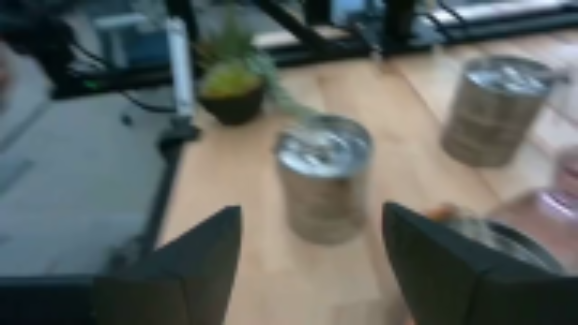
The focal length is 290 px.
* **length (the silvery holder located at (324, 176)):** 11.5 centimetres
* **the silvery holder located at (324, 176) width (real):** 6.8 centimetres
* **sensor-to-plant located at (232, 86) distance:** 36.5 centimetres
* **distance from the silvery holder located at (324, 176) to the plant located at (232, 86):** 21.1 centimetres
